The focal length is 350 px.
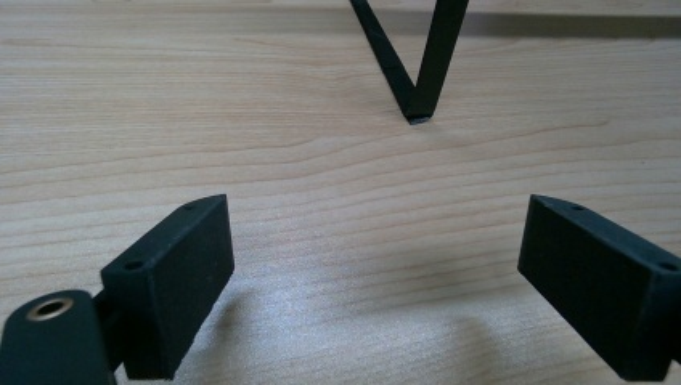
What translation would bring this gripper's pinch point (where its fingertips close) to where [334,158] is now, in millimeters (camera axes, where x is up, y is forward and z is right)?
(20, 10, -12)

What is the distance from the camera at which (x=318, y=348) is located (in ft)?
0.27

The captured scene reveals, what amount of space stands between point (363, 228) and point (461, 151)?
5.4 centimetres

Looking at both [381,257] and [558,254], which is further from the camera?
[381,257]

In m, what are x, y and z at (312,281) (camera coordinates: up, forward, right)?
(-0.023, 0.092, -0.007)

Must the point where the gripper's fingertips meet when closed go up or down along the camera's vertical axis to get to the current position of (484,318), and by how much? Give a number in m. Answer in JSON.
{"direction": "down", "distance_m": 0.025}

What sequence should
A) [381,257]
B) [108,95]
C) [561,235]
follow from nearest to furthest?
[561,235], [381,257], [108,95]

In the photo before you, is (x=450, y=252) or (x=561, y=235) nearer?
(x=561, y=235)

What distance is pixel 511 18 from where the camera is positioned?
0.745ft

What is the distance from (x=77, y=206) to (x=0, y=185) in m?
0.03

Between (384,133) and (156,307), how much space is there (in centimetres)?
10.2

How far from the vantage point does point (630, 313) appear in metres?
0.06

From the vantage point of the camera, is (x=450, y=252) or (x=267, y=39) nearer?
(x=450, y=252)

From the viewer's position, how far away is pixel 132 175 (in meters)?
0.11

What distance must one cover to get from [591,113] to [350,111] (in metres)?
0.11

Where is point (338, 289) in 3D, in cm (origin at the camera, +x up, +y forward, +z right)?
(-2.5, 9.1, -0.1)

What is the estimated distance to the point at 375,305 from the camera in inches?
3.52

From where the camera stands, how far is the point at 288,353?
80 millimetres

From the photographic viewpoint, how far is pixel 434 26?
111 mm

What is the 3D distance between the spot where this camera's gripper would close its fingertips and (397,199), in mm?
10

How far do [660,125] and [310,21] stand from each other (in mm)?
179

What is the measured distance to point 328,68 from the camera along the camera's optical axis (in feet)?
0.54

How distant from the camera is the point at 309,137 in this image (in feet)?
0.43

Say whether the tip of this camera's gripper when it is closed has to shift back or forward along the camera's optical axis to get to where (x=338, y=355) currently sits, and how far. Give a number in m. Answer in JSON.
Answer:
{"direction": "back", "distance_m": 0.033}

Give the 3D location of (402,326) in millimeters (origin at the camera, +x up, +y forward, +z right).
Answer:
(-33, 87, 15)

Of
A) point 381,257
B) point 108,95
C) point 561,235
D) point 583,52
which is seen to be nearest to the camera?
point 561,235

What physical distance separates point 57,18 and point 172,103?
9.8cm
